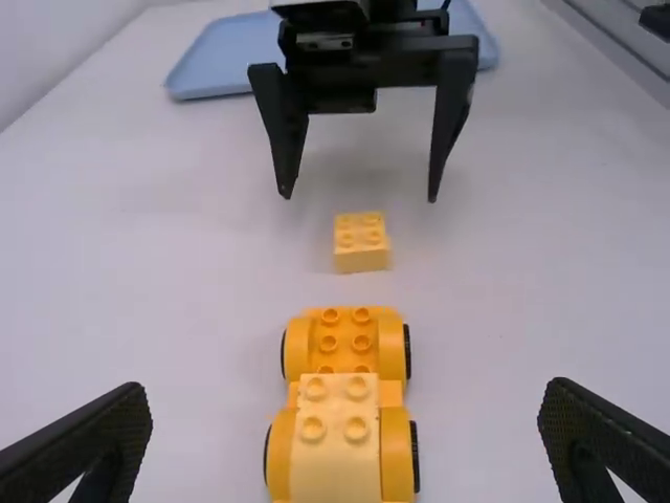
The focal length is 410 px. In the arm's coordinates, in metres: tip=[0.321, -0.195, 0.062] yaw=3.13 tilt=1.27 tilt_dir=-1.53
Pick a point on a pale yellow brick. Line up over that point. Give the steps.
Pale yellow brick: at (335, 440)
Going straight down, the gripper lands at: (378, 491)
Error right in the image ≈ -0.014 m
Error up in the image ≈ 0.016 m
Image right, in the arm's axes = (cos(yaw), sin(yaw)) = (cos(3.13), sin(3.13)) = (-1.000, 0.012)
Image up, in the arm's axes = (-sin(yaw), cos(yaw)) = (-0.012, -1.000)
Move = error right × image right + error up × image up = -0.014 × (-1.000, 0.012) + 0.016 × (-0.012, -1.000) = (0.014, -0.016) m
Target = tip + move = (0.321, -0.195) + (0.014, -0.016) = (0.335, -0.211) m
Distance to move = √(0.014² + (-0.016)²) = 0.021 m
Lined up before the move (within 0.02 m)? 0.021 ≥ 0.02, so no
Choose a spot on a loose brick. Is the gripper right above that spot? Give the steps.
Loose brick: at (360, 243)
Going straight down, the gripper lands at: (378, 491)
Error right in the image ≈ -0.004 m
Error up in the image ≈ 0.139 m
Image right, in the arm's axes = (cos(yaw), sin(yaw)) = (cos(3.13), sin(3.13)) = (-1.000, 0.012)
Image up, in the arm's axes = (-sin(yaw), cos(yaw)) = (-0.012, -1.000)
Move = error right × image right + error up × image up = -0.004 × (-1.000, 0.012) + 0.139 × (-0.012, -1.000) = (0.002, -0.139) m
Target = tip + move = (0.321, -0.195) + (0.002, -0.139) = (0.323, -0.334) m
Distance to move = √(0.002² + (-0.139)²) = 0.139 m
Lined up (within 0.02 m)? 0.139 ≥ 0.02, so no
